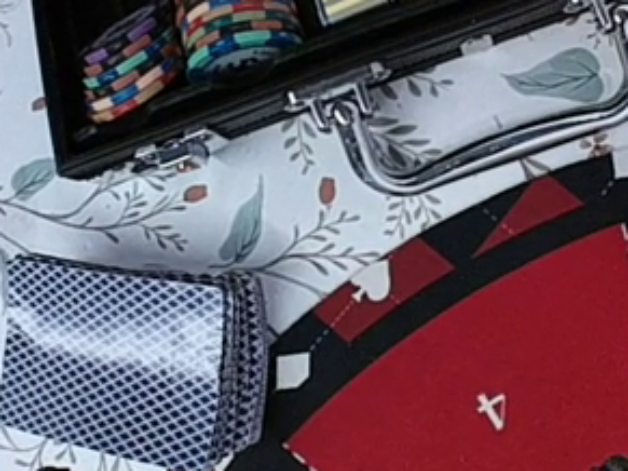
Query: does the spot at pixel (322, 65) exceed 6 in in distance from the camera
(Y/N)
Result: Y
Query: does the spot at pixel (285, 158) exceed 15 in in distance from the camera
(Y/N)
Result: N
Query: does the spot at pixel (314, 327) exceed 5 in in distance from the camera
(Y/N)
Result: Y
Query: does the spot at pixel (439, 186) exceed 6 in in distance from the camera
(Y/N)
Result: Y
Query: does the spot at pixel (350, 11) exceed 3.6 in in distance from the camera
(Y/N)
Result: Y
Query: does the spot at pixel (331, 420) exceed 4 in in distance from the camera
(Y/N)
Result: Y
